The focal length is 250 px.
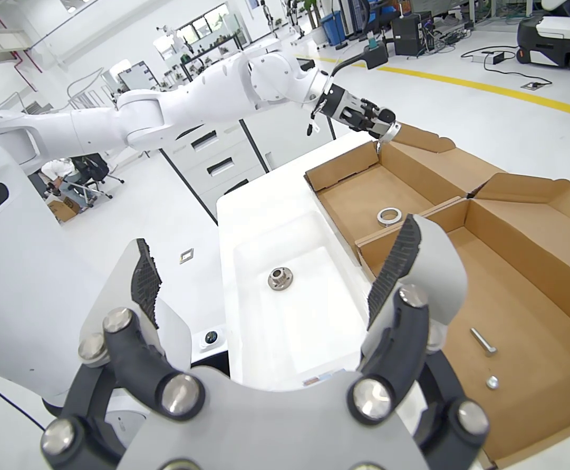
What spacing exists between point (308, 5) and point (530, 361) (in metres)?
6.090

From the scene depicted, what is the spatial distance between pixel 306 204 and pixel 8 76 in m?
7.780

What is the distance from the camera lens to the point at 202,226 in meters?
2.156

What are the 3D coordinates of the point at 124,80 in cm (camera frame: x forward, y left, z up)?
(483.7, 327.5, 312.8)

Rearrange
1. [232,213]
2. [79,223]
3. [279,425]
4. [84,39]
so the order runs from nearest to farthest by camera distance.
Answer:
[279,425] → [232,213] → [79,223] → [84,39]

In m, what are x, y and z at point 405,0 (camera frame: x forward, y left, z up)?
(3.155, -1.635, 3.183)

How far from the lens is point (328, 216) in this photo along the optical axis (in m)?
0.570

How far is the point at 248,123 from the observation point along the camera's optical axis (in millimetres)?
1056

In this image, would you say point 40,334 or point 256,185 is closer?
point 40,334

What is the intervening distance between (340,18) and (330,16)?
189mm

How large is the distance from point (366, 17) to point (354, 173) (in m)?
4.378

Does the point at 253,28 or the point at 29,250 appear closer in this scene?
the point at 29,250

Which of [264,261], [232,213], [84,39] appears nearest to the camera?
[264,261]

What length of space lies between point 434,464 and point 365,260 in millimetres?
428

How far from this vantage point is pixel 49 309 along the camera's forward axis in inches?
13.82

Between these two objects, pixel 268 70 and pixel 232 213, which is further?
pixel 232 213

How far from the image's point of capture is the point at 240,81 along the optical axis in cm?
43.6

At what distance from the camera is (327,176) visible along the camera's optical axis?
2.317ft

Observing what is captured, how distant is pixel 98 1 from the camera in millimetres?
4348

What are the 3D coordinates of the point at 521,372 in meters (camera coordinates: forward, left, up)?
(0.305, -0.295, -0.172)

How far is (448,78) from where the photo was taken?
2.297 metres

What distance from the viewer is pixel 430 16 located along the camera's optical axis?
2.761 m

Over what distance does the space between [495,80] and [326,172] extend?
237.3 centimetres
